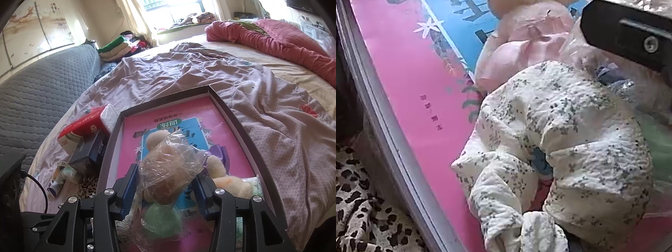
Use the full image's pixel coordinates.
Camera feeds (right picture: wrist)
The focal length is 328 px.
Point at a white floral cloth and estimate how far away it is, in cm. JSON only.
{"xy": [568, 138], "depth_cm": 11.2}
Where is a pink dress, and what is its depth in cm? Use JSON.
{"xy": [528, 15], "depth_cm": 15.6}
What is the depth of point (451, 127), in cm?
15.9
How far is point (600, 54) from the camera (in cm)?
13.0
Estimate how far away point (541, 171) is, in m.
0.12
